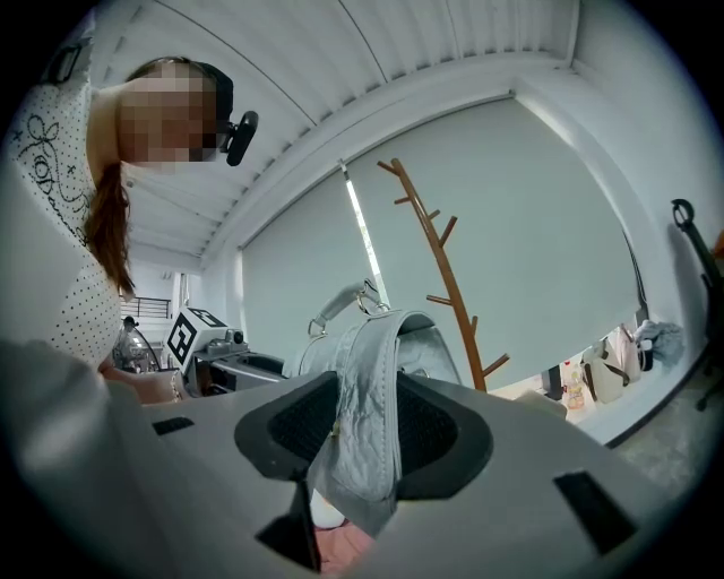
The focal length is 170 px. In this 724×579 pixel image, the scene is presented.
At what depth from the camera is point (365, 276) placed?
112.6 cm

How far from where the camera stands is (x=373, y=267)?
110.8 cm

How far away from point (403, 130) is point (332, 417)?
1.780 meters

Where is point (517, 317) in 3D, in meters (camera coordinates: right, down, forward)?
(0.805, 0.153, 0.709)

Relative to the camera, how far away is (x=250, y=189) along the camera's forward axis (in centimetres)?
157.1

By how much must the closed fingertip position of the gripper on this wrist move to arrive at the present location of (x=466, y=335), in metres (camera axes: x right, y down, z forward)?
(0.290, 0.077, 0.313)

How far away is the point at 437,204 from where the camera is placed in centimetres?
96.6

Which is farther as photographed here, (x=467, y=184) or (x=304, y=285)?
(x=304, y=285)

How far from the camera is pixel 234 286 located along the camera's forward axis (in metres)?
1.802

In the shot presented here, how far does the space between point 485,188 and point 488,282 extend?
593 millimetres

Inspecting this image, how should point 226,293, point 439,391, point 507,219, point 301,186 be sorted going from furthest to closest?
point 226,293 > point 301,186 > point 507,219 > point 439,391

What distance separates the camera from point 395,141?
1156mm

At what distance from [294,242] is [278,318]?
71.4cm

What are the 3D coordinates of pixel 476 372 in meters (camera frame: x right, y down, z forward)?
(0.309, 0.231, 0.388)

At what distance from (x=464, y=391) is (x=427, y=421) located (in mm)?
23

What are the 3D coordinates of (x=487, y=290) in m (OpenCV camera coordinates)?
(0.659, 0.011, 0.797)

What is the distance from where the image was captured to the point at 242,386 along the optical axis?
0.148 m

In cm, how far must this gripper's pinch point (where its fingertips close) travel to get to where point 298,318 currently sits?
137.4

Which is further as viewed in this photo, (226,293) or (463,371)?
(226,293)

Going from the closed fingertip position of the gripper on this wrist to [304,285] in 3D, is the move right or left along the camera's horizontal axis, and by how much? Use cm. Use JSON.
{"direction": "left", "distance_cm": 47.1}

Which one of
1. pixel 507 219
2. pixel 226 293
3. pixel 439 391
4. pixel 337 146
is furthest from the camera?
pixel 226 293

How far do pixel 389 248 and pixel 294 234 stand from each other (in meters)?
0.956

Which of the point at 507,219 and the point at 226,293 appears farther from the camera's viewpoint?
the point at 226,293

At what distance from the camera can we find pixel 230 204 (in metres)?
1.659

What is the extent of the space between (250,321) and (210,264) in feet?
4.404

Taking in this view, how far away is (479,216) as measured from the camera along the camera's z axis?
2.780 feet

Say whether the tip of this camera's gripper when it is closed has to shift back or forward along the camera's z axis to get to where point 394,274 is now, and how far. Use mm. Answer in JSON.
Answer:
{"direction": "forward", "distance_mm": 933}
